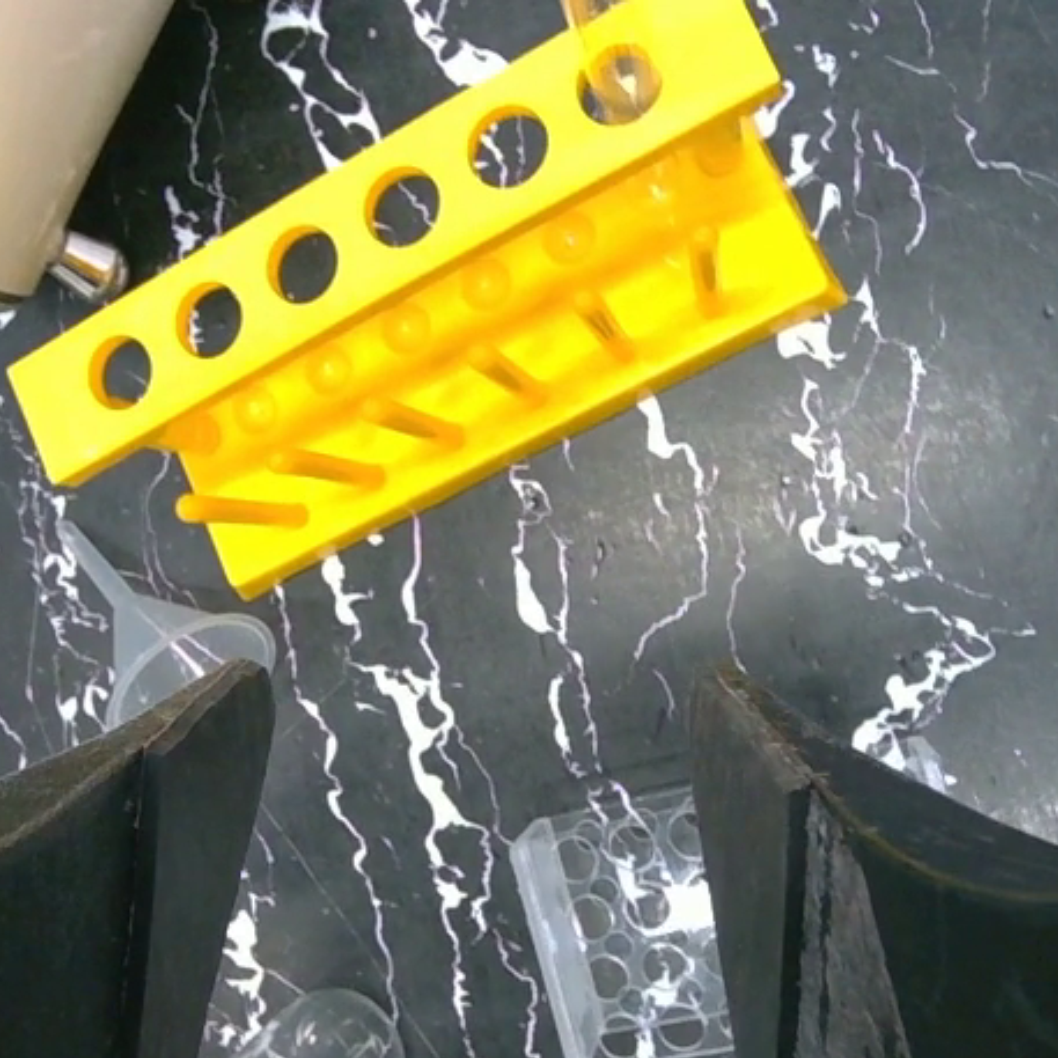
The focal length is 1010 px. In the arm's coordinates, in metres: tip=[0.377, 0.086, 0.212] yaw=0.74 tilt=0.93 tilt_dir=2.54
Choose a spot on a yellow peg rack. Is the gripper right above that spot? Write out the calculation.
Yellow peg rack: at (322, 468)
Where the gripper would land: (660, 632)
Gap right in the image ≈ -0.095 m
Gap up in the image ≈ 0.052 m
Image right, in the arm's axes = (cos(yaw), sin(yaw)) = (cos(0.74), sin(0.74)) = (0.738, 0.674)
Image up, in the arm's axes = (-sin(yaw), cos(yaw)) = (-0.674, 0.738)
Move = gap right * image right + gap up * image up = -0.095 * (0.738, 0.674) + 0.052 * (-0.674, 0.738) = (-0.105, -0.026) m
New position = tip + move = (0.377, 0.086) + (-0.105, -0.026) = (0.272, 0.060) m
Length of the move = sqrt((-0.105)^2 + (-0.026)^2) = 0.108 m
Lined up (within 0.02 m)? 0.108 >= 0.02, so no
